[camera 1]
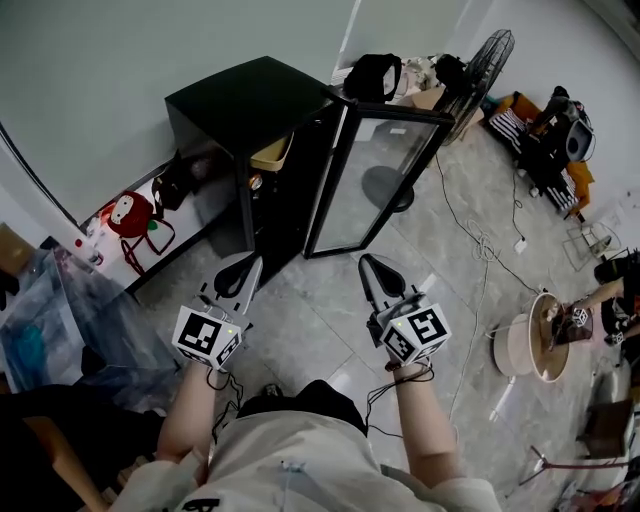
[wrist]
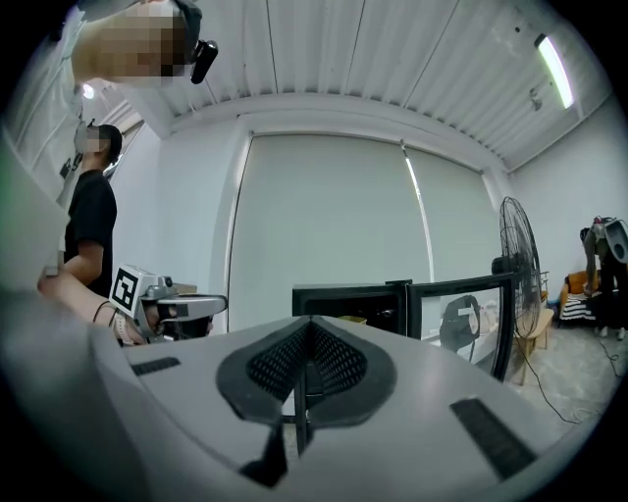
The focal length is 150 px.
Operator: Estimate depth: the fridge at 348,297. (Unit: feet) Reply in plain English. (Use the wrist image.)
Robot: Estimated at 1.4 feet.
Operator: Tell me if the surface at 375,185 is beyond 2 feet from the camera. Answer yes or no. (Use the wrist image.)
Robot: Yes
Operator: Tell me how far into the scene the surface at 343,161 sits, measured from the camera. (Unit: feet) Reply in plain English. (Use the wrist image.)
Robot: Depth: 4.4 feet.
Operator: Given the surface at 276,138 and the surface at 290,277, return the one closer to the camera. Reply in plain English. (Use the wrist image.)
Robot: It looks like the surface at 290,277 is nearer.
